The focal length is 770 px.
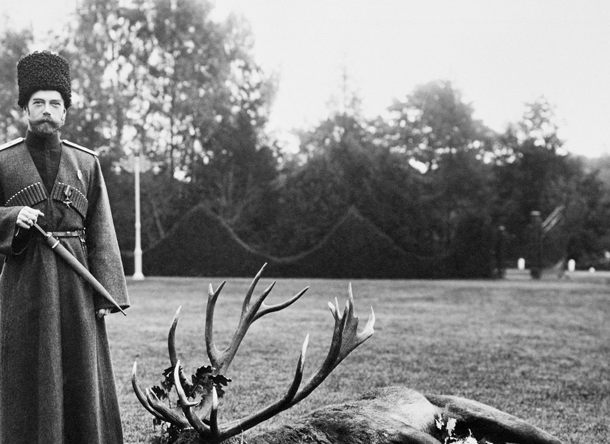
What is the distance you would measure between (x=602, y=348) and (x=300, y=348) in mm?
3958

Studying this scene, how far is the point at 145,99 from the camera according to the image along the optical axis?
3692 centimetres

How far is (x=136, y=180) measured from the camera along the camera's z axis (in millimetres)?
25612

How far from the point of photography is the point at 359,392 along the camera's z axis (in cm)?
655

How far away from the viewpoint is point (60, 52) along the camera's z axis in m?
36.0

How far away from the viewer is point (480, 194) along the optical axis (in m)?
40.7

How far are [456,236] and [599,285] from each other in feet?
17.7

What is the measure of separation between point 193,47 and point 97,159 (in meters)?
35.3

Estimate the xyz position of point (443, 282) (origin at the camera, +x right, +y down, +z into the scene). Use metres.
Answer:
(4.61, 2.03, 25.59)

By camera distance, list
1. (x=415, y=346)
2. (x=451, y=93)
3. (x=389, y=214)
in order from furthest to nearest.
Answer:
(x=451, y=93) > (x=389, y=214) > (x=415, y=346)

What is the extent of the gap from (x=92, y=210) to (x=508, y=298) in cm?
1580

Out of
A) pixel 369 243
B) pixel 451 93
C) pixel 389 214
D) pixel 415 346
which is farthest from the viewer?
pixel 451 93

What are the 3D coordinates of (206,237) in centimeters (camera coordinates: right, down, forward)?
(-351, 54, 2722)

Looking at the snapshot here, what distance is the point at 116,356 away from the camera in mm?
8582

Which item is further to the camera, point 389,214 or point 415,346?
point 389,214

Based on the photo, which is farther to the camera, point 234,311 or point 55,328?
point 234,311

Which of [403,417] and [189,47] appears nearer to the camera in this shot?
[403,417]

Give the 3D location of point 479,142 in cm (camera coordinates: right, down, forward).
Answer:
(1008, -461, 4468)

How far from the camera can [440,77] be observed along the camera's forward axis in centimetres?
4429

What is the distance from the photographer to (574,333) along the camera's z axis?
1162 cm

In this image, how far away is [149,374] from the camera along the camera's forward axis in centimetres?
728

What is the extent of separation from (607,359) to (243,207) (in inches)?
1153

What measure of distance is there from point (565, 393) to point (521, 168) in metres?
40.9
